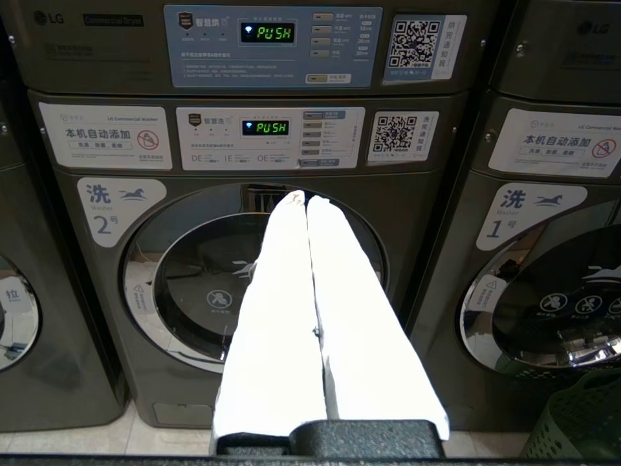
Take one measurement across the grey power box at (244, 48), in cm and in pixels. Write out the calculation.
Actual size ≈ 64.8 cm
Opposite edges: (13, 48), (482, 48)
Size in the image = 482 - 13 = 469 px
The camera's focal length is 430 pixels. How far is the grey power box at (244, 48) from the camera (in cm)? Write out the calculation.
Distance = focal length · actual size / size in the image = 430 · 64.8 / 469 = 59.4 cm
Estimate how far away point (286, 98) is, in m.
0.612
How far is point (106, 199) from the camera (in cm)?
71.8
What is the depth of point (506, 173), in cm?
70.1
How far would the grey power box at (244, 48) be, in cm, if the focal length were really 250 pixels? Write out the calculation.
Distance = focal length · actual size / size in the image = 250 · 64.8 / 469 = 34.5 cm
